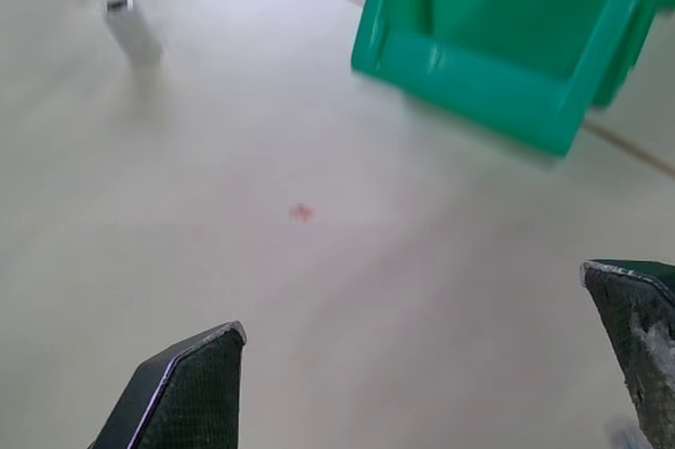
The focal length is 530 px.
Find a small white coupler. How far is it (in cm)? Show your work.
Position in the image: (131, 29)
Edge pixels: (116, 39), (146, 23)
Size in the image = √((146 - 116)² + (39 - 23)²) = 34 px
Physical size ≈ 2.1 cm
Distance = focal length · physical size / size in the image = 530 · 2.1 / 34 = 32.7 cm
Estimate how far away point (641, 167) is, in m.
0.245
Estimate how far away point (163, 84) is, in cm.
30.2
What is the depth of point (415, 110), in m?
0.283
